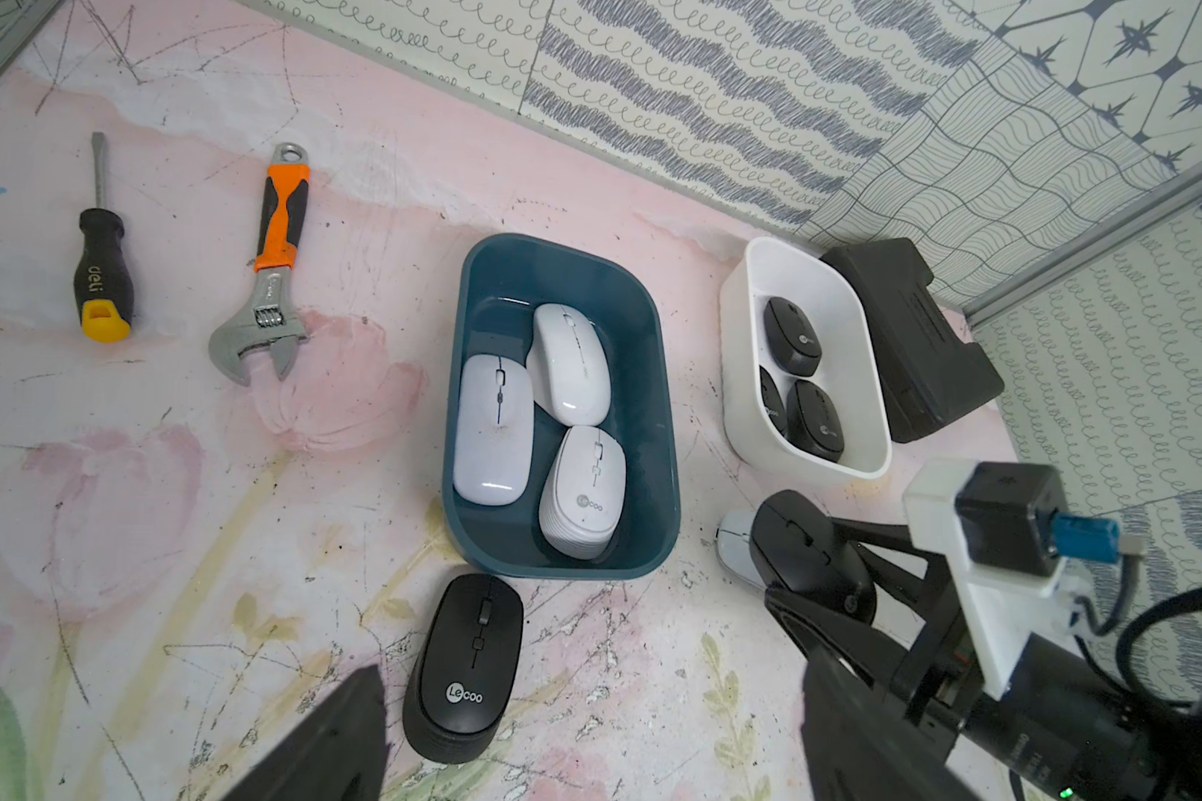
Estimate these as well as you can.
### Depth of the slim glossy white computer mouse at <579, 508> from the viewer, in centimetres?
35.9 cm

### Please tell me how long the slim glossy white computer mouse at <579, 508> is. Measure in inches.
3.8 in

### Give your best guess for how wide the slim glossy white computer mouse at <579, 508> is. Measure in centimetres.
5.9 cm

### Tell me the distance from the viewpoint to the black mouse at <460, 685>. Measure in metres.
0.286 m

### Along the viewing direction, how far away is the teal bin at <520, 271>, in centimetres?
41.7 cm

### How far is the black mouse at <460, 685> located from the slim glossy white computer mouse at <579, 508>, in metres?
0.128 m

